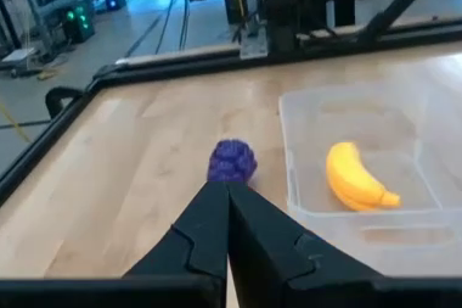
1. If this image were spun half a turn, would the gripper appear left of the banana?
No.
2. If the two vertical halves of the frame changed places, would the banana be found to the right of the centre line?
No.
